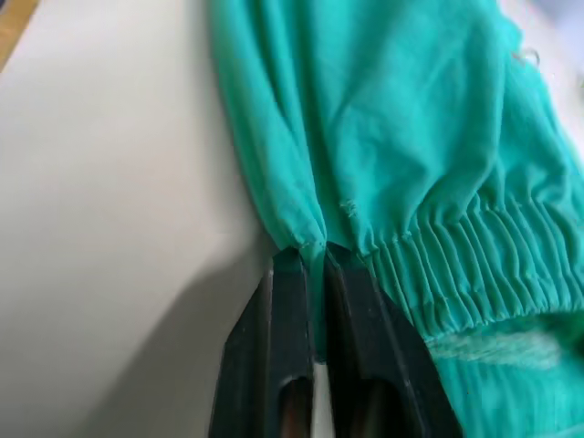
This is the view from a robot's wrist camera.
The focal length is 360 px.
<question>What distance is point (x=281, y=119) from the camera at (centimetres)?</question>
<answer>9.9</answer>
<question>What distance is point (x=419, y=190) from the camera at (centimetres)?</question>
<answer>10.6</answer>
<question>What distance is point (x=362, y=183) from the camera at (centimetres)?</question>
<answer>10.5</answer>
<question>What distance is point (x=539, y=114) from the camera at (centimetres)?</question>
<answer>12.6</answer>
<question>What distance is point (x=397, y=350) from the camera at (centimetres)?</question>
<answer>6.2</answer>
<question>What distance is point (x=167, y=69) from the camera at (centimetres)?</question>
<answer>10.7</answer>
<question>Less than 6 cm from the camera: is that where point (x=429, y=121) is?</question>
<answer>no</answer>
